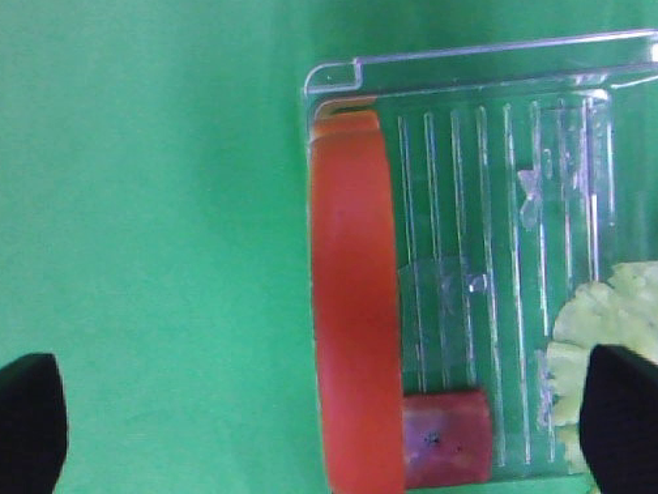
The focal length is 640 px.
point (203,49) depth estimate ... 266 millimetres
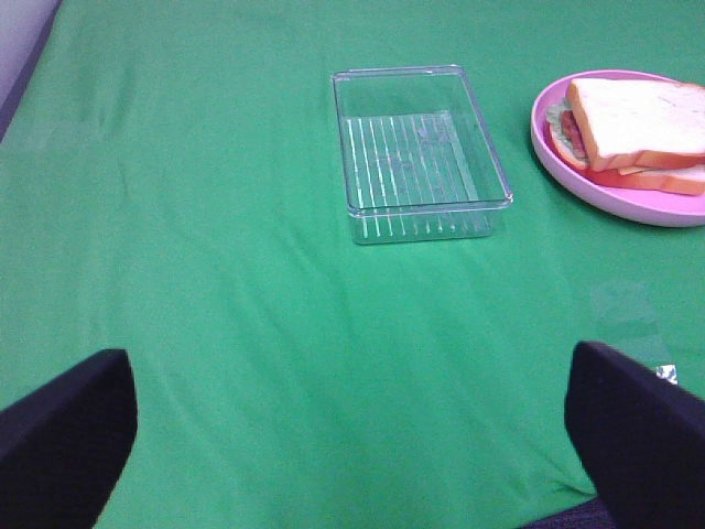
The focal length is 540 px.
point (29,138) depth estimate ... 538 millimetres
